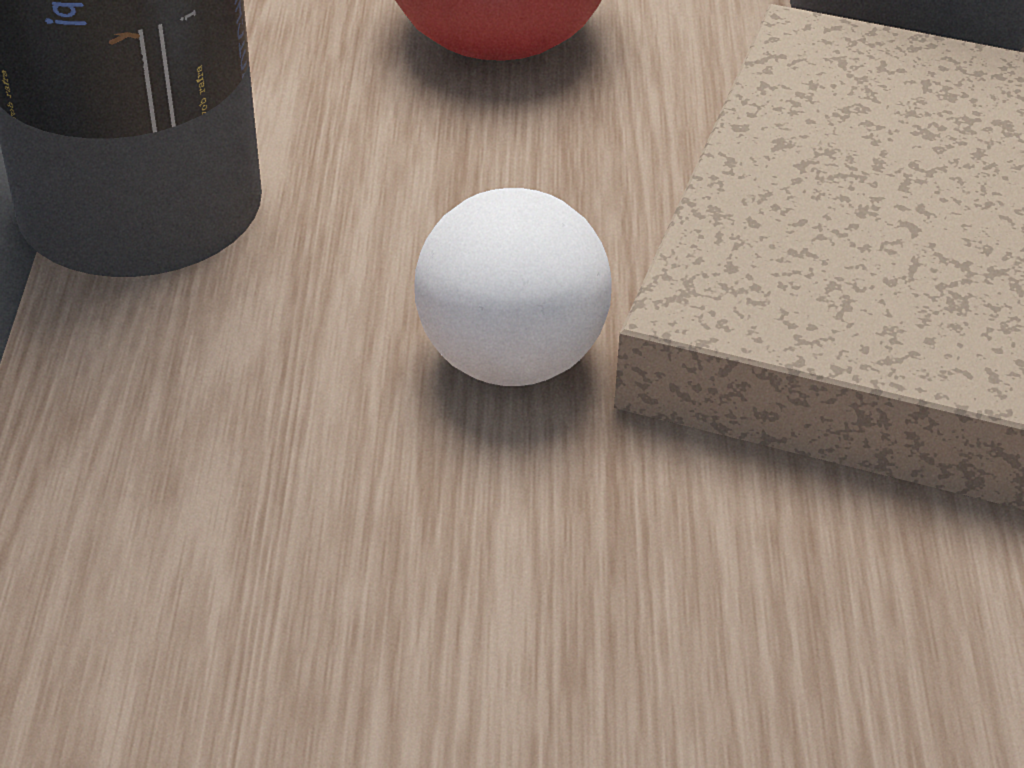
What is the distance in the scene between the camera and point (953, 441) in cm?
38.1

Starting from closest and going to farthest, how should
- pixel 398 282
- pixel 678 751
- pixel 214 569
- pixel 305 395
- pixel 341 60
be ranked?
pixel 678 751, pixel 214 569, pixel 305 395, pixel 398 282, pixel 341 60

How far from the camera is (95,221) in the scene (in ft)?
1.40

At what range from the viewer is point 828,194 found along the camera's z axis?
0.43 metres

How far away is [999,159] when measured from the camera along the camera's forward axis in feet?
1.44

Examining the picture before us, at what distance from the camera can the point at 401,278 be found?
1.442 feet

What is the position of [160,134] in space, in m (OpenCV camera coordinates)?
(-0.078, -0.055, 0.414)

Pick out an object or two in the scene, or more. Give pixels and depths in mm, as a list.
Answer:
- ball [513, 286]: 383 mm

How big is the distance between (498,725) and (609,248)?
0.14 meters

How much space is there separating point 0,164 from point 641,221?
16.2 cm

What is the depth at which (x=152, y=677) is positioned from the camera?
1.161 feet

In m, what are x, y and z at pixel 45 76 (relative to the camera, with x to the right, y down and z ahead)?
(-0.100, -0.066, 0.401)

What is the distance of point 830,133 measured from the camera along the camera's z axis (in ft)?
1.46

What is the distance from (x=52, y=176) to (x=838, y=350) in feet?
0.59

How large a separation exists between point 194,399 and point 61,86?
0.07m

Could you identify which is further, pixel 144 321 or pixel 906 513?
pixel 144 321

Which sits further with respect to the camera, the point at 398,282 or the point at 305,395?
the point at 398,282

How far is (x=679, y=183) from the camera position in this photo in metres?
0.47
